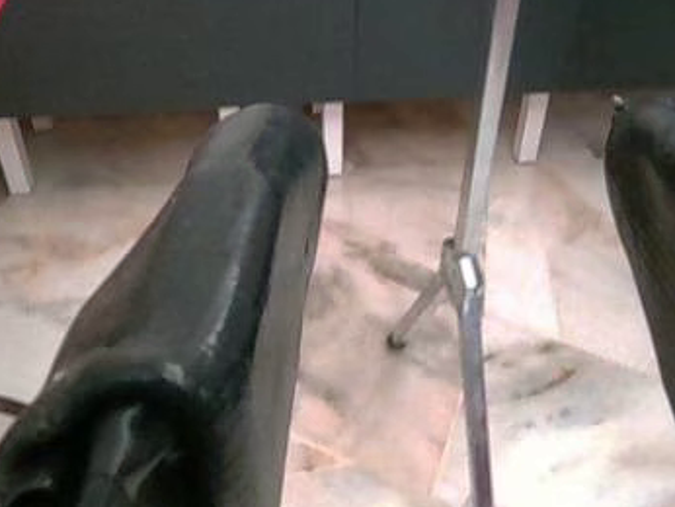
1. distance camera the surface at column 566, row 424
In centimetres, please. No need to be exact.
Looks like 114 centimetres.
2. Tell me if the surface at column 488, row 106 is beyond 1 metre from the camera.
No
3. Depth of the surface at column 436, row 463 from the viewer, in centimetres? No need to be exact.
Somewhere near 107 centimetres.
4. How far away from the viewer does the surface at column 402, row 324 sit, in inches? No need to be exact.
Its depth is about 46 inches.
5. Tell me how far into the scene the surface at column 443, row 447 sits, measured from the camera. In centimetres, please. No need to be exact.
About 110 centimetres from the camera.
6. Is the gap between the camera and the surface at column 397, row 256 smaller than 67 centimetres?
No
